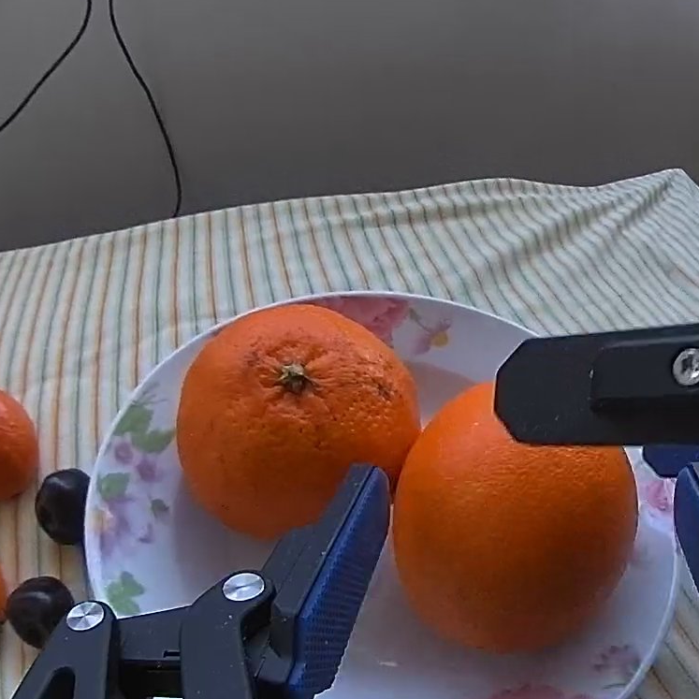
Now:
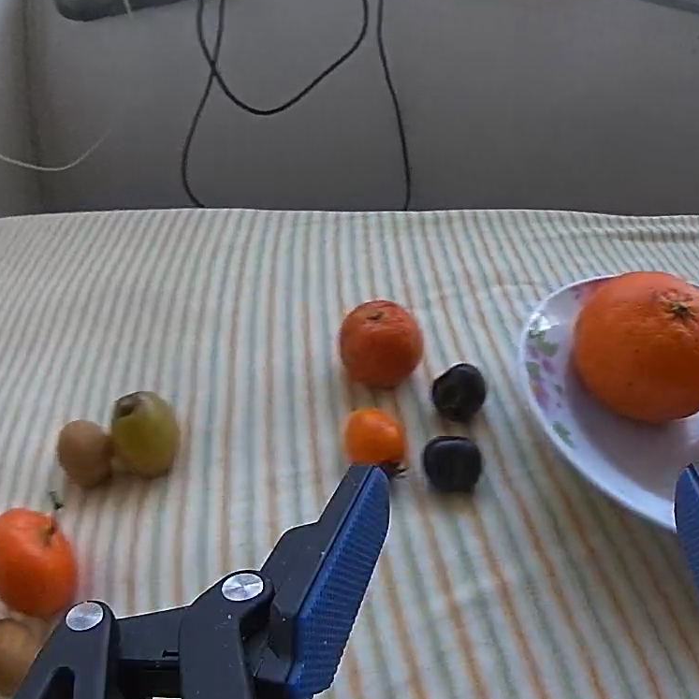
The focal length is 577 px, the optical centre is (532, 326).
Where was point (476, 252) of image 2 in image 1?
[161, 278]
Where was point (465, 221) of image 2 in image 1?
[163, 236]
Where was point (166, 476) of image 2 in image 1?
out of view
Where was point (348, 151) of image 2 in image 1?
[103, 156]
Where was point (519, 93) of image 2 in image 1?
[285, 56]
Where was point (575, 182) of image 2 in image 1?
[369, 152]
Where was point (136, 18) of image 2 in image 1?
out of view
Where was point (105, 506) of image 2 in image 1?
out of view
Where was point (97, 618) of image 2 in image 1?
on the gripper
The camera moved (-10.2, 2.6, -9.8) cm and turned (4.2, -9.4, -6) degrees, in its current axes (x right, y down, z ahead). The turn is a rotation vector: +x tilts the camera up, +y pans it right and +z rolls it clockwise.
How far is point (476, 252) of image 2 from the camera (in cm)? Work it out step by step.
In image 1: (161, 278)
Lens distortion: too large to triangulate
Depth by eye ≈ 36.7 cm
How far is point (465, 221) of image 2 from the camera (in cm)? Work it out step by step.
In image 1: (163, 236)
Lens distortion: too large to triangulate
Depth by eye ≈ 39.7 cm
